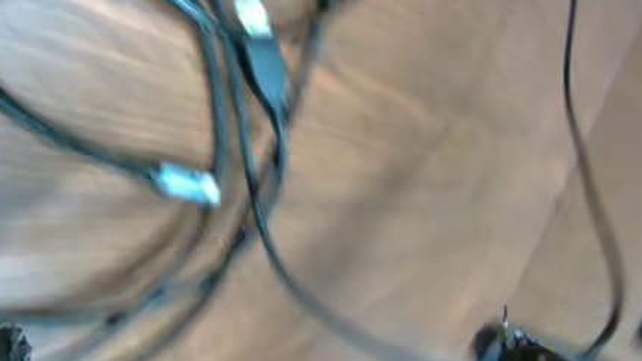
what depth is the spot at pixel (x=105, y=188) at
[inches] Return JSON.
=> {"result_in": 6.6}
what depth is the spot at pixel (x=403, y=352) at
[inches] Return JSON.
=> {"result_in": 22.0}
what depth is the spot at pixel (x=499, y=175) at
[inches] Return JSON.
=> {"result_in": 22.3}
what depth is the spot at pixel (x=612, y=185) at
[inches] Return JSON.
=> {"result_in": 36.4}
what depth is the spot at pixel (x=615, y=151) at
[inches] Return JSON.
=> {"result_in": 36.3}
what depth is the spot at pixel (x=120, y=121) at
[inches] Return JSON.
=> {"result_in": 6.4}
